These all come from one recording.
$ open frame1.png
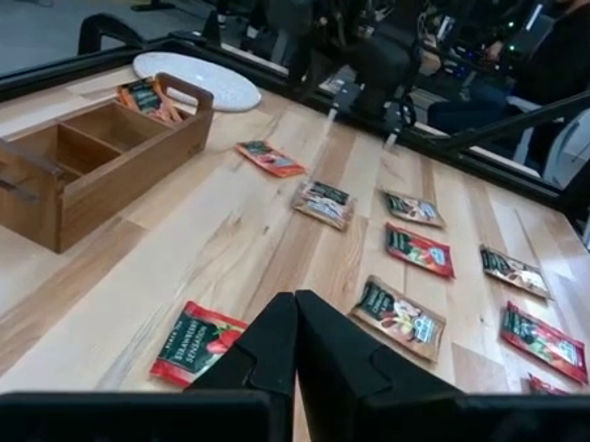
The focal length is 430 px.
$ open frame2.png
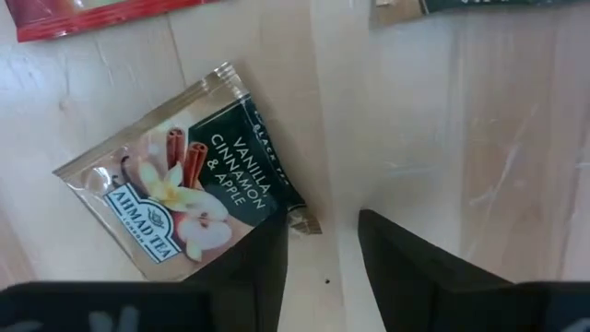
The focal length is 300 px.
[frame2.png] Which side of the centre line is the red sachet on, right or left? left
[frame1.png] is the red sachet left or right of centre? right
